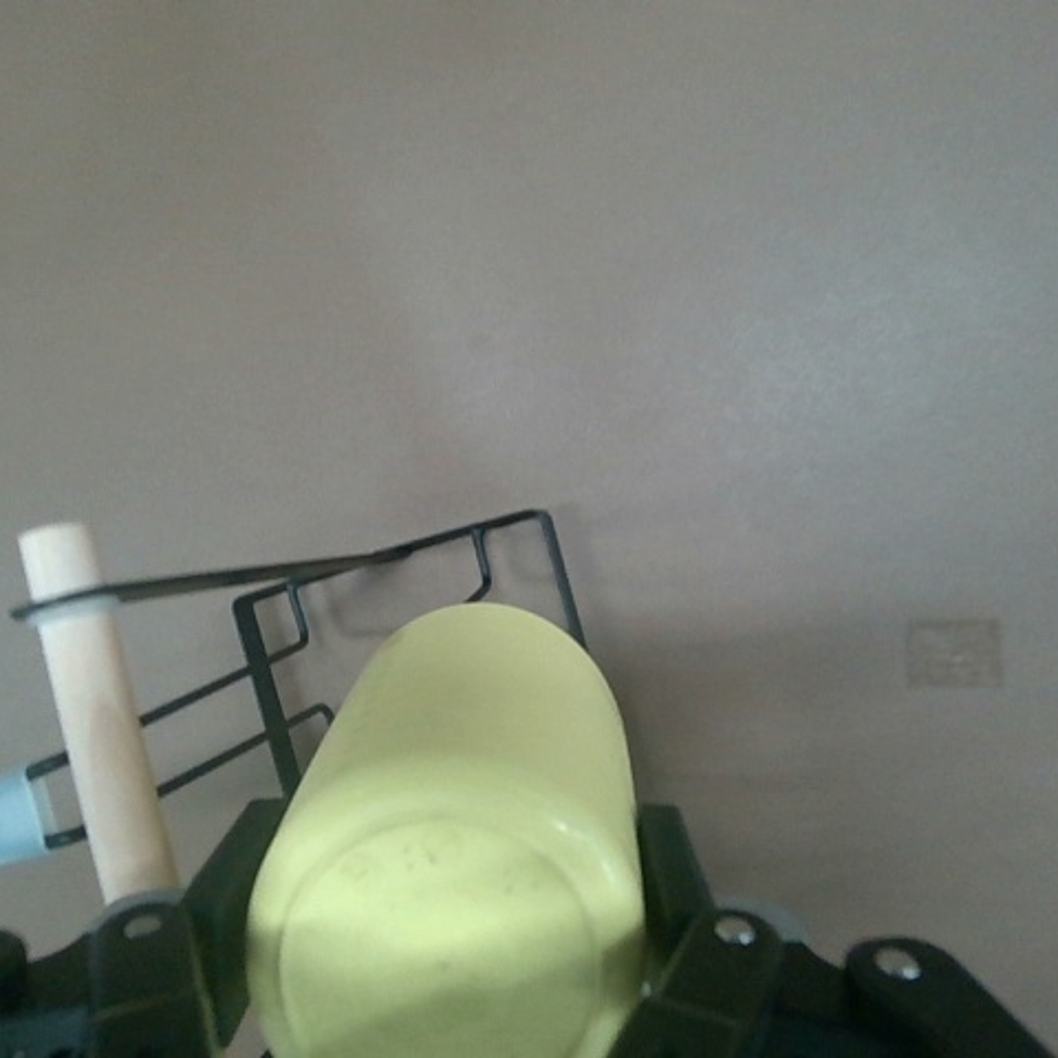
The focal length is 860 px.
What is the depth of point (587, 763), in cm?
13.8
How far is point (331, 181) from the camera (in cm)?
33.7
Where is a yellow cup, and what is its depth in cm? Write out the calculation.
Location: (448, 893)
Opposite edges: (281, 830), (633, 830)
Span in pixels = 633 − 281 = 352 px
True span ≈ 5.2 cm
Distance = focal length × true span ÷ span in pixels = 860 × 5.2 ÷ 352 = 12.7 cm
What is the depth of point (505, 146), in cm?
32.0
